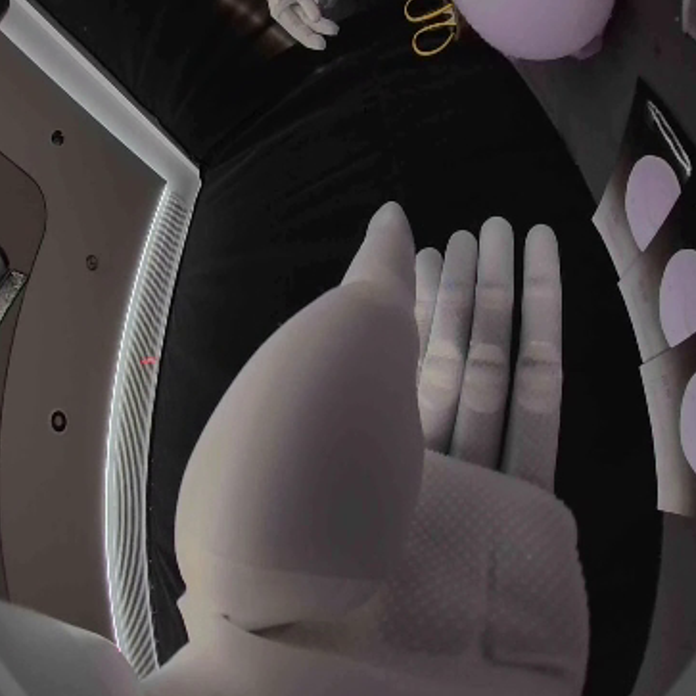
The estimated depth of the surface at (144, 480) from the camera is 1107 mm.
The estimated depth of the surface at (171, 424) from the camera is 1083 mm.
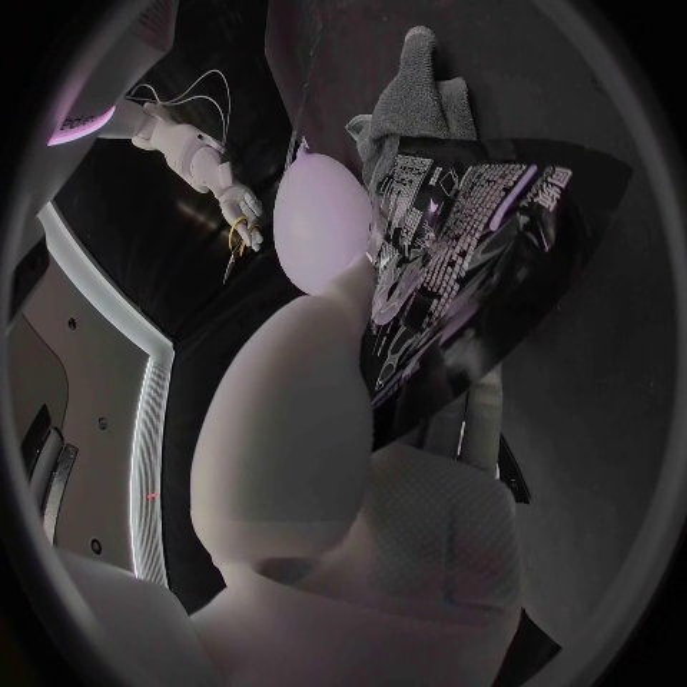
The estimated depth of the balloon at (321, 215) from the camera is 222 mm.
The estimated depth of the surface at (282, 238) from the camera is 246 mm.
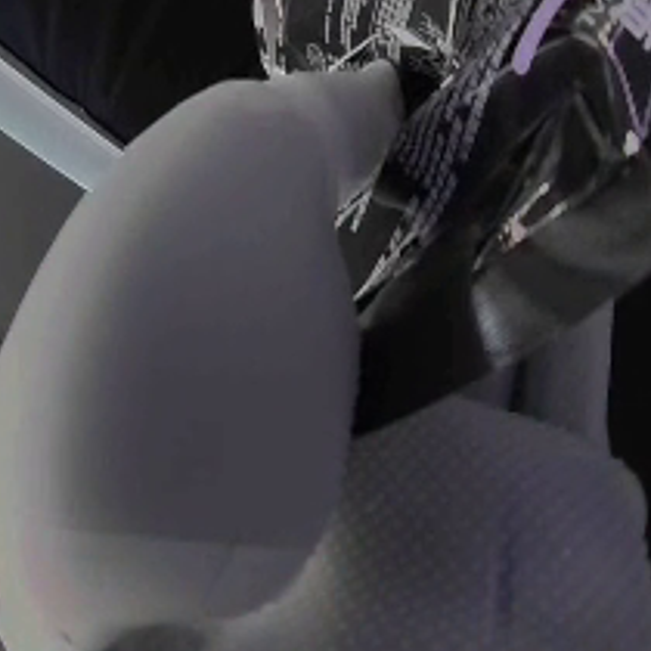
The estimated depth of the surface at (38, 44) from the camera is 1156 mm.
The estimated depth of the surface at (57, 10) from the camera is 1063 mm.
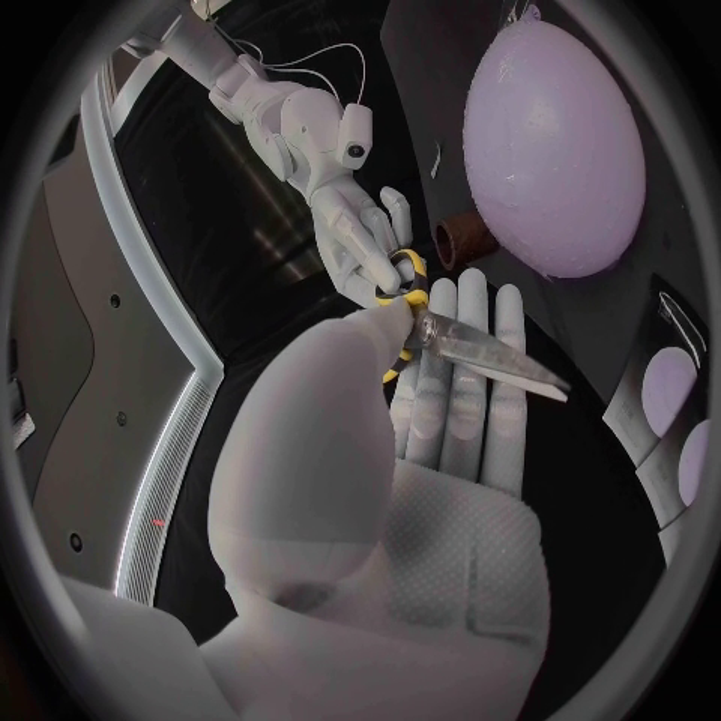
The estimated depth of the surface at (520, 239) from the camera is 118 mm.
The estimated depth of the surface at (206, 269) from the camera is 1114 mm.
